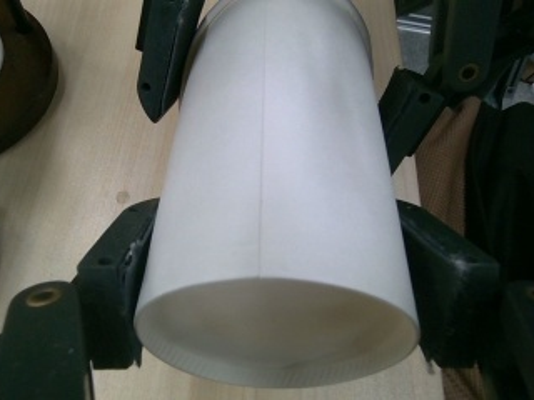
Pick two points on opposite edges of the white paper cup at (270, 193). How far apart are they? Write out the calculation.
True size ~ 4.4 cm
Opposite edges: (164, 193), (392, 193)
Apparent size = 392 - 164 = 228 px
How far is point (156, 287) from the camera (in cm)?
6.1
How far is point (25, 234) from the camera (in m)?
0.157
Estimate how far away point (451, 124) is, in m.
0.287
